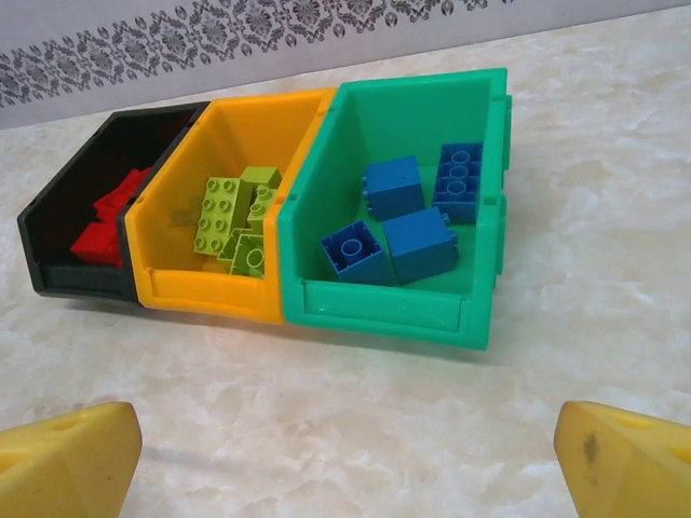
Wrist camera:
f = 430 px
> Please give the horizontal and the vertical move that line up the jaws with the orange bin near (262, 130). Give it in cm.
7.0 centimetres left, 1.7 centimetres up
> How far is the blue brick near (392, 183) from where the picture was taken? Give it in cm.
30.5 centimetres
> Distance from the end of the fingers to the blue lego near (421, 242), please. Give it in cm.
18.6 centimetres
> How much more must the gripper move forward for its fingers to be level with the orange bin near (262, 130)? Give it in cm.
30.9 centimetres
